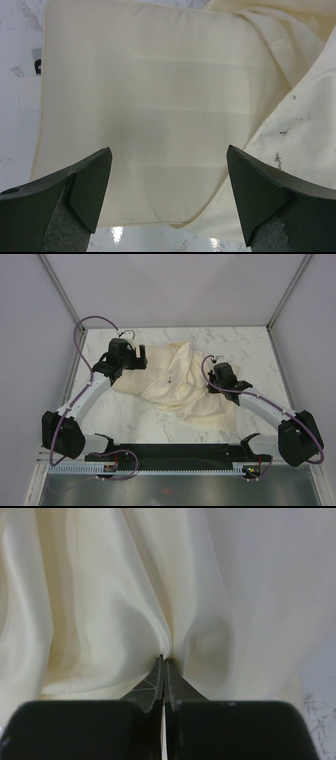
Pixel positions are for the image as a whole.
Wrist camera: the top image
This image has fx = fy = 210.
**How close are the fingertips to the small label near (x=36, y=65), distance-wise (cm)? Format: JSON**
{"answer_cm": 27.8}

